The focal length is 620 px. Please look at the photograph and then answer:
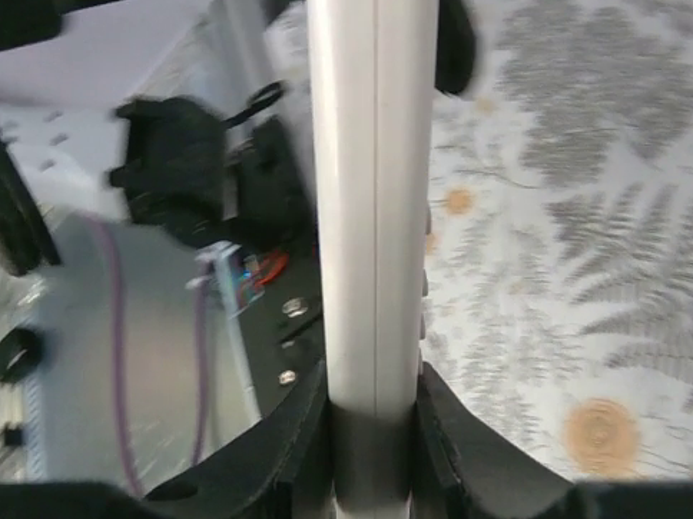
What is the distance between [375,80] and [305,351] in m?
0.397

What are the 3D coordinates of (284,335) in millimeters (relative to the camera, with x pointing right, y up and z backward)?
(-48, -59, -483)

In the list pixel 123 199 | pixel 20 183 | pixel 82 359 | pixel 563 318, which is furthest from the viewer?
pixel 82 359

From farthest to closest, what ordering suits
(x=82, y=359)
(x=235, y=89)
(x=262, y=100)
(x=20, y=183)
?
(x=82, y=359) → (x=235, y=89) → (x=262, y=100) → (x=20, y=183)

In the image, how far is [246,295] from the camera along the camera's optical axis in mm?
527

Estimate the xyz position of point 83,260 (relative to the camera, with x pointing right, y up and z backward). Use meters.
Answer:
(-0.308, -0.003, -0.743)

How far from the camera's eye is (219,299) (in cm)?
55.2

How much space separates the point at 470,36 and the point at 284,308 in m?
0.375

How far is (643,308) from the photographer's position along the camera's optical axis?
0.316 meters

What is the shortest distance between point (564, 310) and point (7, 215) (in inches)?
12.03

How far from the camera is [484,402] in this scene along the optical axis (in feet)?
1.187

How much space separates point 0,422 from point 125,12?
0.511 metres

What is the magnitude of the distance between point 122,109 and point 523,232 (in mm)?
267

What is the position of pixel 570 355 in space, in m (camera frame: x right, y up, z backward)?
(0.124, -0.053, -0.335)

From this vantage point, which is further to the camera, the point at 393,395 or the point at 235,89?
the point at 235,89

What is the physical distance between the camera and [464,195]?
1.344 feet

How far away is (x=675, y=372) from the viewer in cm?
29.8

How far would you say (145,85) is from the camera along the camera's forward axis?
747mm

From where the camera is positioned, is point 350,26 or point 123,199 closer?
point 350,26

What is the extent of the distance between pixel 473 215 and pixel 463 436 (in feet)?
1.052

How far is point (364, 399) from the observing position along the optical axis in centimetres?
10.6

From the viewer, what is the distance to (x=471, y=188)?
0.407 m

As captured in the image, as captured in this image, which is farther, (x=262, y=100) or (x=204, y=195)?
(x=262, y=100)
